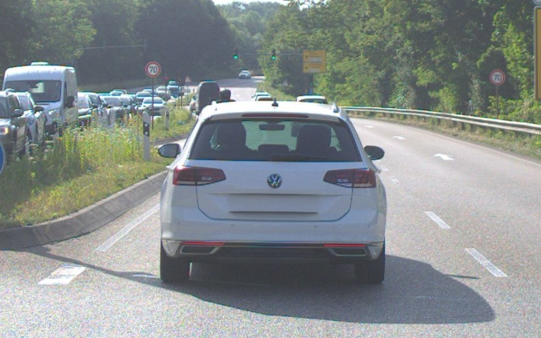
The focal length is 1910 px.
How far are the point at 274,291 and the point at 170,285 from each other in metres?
0.81

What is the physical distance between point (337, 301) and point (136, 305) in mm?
1482

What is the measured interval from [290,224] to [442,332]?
179 cm

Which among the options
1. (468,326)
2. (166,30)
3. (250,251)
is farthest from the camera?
(166,30)

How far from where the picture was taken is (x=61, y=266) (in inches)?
643

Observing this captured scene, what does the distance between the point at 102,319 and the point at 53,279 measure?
8.16ft

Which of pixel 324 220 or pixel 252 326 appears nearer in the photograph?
pixel 252 326

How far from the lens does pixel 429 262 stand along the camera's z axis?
56.1 feet

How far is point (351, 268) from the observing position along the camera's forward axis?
1404cm

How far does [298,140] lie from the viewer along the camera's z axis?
44.9 feet

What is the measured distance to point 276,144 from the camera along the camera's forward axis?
1373 centimetres

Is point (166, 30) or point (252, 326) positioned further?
point (166, 30)

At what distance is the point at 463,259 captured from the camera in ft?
57.4

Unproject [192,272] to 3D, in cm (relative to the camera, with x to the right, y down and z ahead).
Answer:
(-57, 76, 1413)

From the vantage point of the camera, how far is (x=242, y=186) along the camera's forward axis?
1367 cm

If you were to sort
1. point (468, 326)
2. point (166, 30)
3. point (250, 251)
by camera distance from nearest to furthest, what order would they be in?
point (468, 326)
point (250, 251)
point (166, 30)

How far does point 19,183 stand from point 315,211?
390 inches

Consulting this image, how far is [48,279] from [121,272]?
84cm

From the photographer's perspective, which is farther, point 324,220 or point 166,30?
point 166,30

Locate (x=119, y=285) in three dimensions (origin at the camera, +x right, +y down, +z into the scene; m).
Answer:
(-1.18, 0.90, 14.88)

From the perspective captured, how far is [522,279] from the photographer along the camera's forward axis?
15711 millimetres

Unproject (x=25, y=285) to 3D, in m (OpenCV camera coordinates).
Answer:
(-1.89, 0.89, 14.78)

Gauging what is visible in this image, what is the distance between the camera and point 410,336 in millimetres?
11959
